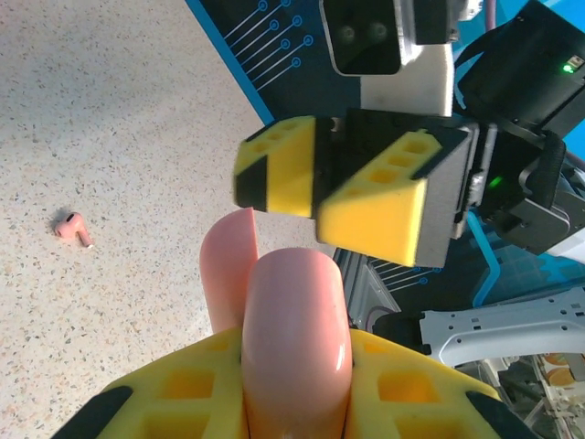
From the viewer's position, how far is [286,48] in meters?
0.643

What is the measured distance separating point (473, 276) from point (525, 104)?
62.4 cm

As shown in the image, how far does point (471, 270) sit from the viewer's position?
74.0cm

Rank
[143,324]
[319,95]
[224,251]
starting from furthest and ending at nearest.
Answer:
[319,95] → [143,324] → [224,251]

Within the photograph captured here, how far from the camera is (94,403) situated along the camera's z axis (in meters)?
0.058

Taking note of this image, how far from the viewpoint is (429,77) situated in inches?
6.61

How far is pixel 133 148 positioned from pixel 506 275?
72.4 centimetres

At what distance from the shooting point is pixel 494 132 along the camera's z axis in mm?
166

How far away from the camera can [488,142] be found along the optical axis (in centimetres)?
16.5

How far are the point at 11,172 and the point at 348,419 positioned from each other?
0.324 meters

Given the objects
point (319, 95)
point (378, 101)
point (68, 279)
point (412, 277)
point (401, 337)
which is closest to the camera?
point (378, 101)

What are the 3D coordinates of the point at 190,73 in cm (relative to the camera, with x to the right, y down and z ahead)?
(-15.0, -21.4, 52.2)

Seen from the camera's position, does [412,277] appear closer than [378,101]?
No

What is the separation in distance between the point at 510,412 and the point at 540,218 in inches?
8.92

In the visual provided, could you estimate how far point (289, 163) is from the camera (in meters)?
0.182

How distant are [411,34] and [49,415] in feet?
1.042

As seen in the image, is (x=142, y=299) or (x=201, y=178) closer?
(x=142, y=299)

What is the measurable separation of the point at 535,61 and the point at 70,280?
1.148 ft

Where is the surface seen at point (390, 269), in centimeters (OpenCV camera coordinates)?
(22.1, 11.3, 79.9)

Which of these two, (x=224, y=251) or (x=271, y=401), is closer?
(x=271, y=401)

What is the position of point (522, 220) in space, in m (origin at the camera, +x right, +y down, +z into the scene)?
(0.158, 0.001, 0.242)

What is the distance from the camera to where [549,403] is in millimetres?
2957

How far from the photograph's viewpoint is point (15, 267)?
0.256 metres
